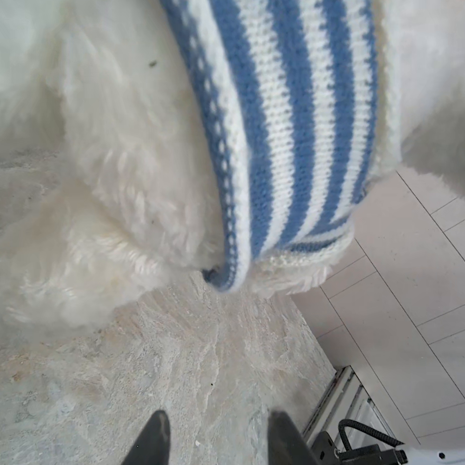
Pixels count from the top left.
The straight-line distance between the gripper tips and the blue-and-white striped shirt near <294, 94> is 9.1 cm.
